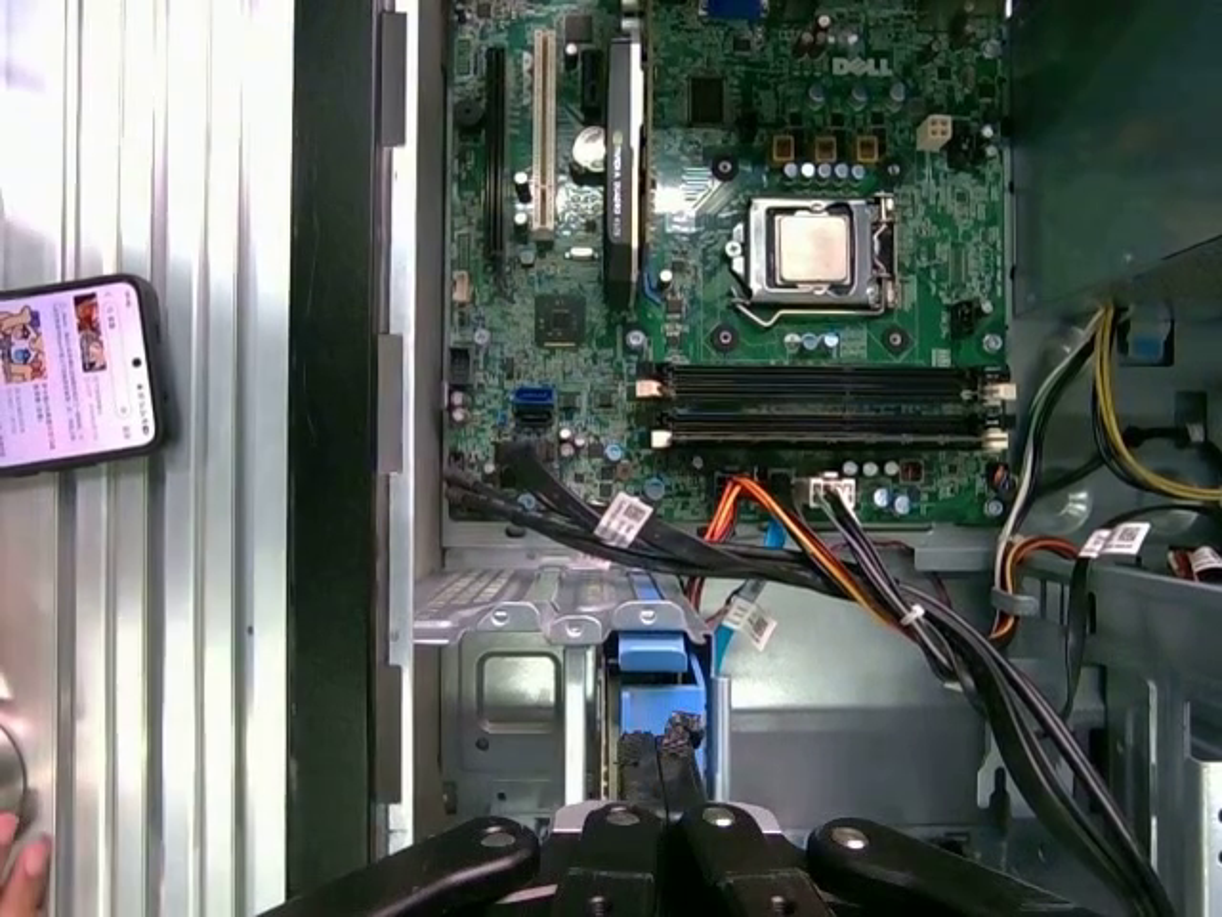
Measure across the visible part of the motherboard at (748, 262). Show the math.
Real span ≈ 24.2 cm
Endpoints: (451, 262), (1003, 262)
Span in pixels = 1003 − 451 = 552 px
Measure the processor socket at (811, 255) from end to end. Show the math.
Real span ≈ 7.2 cm
Endpoints: (730, 258), (892, 253)
Span in pixels = √((892 − 730)² + (258 − 253)²) = 162 px
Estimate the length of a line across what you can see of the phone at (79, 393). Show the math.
Real span ≈ 7.9 cm
Endpoints: (70, 283), (85, 464)
Span in pixels = √((85 − 70)² + (464 − 283)²) = 182 px
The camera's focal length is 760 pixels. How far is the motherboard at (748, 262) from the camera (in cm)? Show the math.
Depth = focal length × real span / span in pixels = 760 × 24.2 / 552 = 33.3 cm
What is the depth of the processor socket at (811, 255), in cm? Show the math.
Depth = focal length × real span / span in pixels = 760 × 7.2 / 162 = 33.8 cm
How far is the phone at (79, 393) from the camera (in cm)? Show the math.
Depth = focal length × real span / span in pixels = 760 × 7.9 / 182 = 33.0 cm
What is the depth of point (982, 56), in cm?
33.2
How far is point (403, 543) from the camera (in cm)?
17.4
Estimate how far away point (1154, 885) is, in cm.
21.5
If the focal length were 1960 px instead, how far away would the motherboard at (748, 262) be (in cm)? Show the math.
Depth = focal length × real span / span in pixels = 1960 × 24.2 / 552 = 85.9 cm
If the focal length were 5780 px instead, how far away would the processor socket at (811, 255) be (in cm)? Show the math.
Depth = focal length × real span / span in pixels = 5780 × 7.2 / 162 = 256.9 cm
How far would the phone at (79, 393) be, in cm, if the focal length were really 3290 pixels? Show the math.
Depth = focal length × real span / span in pixels = 3290 × 7.9 / 182 = 142.8 cm
